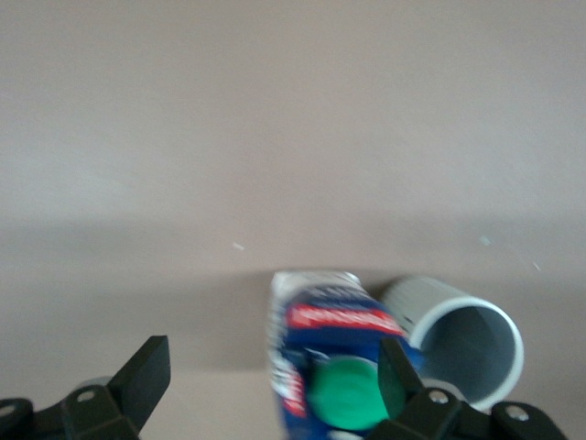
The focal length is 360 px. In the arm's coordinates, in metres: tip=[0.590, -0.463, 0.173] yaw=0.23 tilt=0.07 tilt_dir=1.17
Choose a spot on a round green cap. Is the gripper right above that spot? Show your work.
Round green cap: at (345, 392)
Spot straight below the gripper: (275, 322)
Offset right in the image ≈ 0.038 m
Offset up in the image ≈ -0.028 m
Image right, in the arm's axes = (cos(yaw), sin(yaw)) = (cos(0.23), sin(0.23)) = (0.974, 0.228)
Image up, in the arm's axes = (-sin(yaw), cos(yaw)) = (-0.228, 0.974)
Move = offset right * image right + offset up * image up = 0.038 * (0.974, 0.228) + (-0.028) * (-0.228, 0.974) = (0.043, -0.019) m
Goal = tip + move = (0.590, -0.463) + (0.043, -0.019) = (0.633, -0.482) m
Distance to move = sqrt(0.043^2 + (-0.019)^2) = 0.047 m
Lined up (within 0.02 m)? 0.047 >= 0.02, so no
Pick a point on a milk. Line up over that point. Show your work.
Milk: at (327, 362)
Spot straight below the gripper: (275, 322)
Offset right in the image ≈ 0.028 m
Offset up in the image ≈ -0.015 m
Image right, in the arm's axes = (cos(yaw), sin(yaw)) = (cos(0.23), sin(0.23)) = (0.974, 0.228)
Image up, in the arm's axes = (-sin(yaw), cos(yaw)) = (-0.228, 0.974)
Move = offset right * image right + offset up * image up = 0.028 * (0.974, 0.228) + (-0.015) * (-0.228, 0.974) = (0.031, -0.008) m
Goal = tip + move = (0.590, -0.463) + (0.031, -0.008) = (0.621, -0.471) m
Distance to move = sqrt(0.031^2 + (-0.008)^2) = 0.032 m
Already lined up (within 0.02 m)? 0.032 >= 0.02, so no
